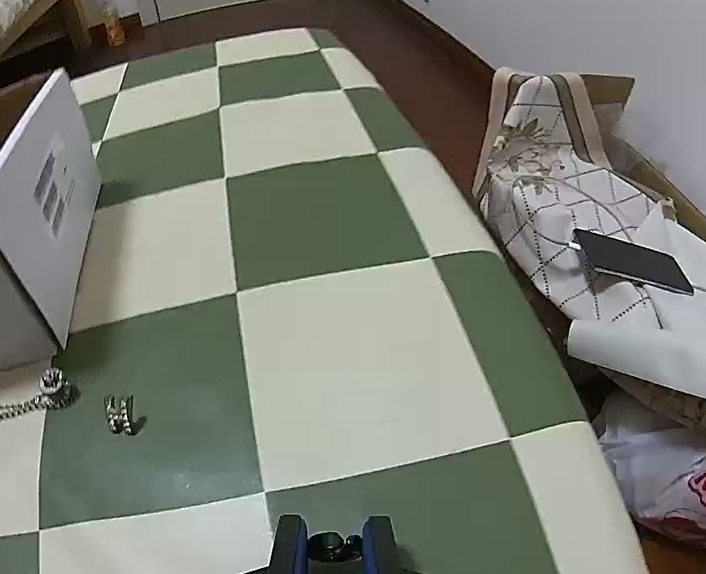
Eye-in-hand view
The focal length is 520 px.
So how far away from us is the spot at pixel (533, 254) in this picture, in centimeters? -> 60.2 cm
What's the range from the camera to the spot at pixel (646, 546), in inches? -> 19.4 in
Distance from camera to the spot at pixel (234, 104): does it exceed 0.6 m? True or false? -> false
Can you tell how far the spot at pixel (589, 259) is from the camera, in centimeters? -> 53.0 cm
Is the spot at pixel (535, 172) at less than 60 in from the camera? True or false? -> true
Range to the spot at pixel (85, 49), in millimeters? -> 1817 mm
